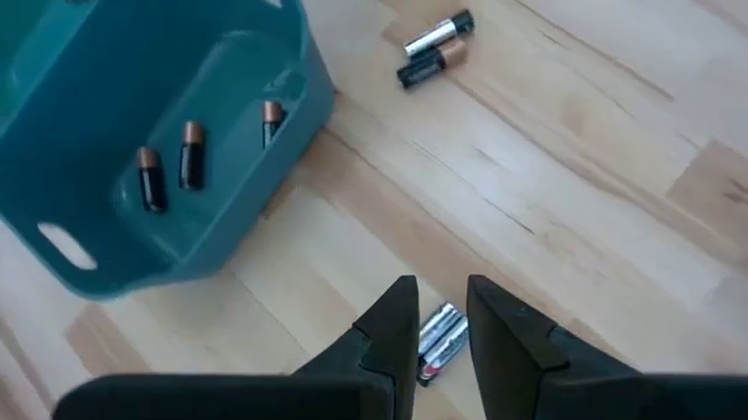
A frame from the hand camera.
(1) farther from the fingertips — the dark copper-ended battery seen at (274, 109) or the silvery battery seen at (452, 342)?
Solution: the dark copper-ended battery
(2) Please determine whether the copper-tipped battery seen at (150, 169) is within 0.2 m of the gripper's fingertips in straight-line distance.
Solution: no
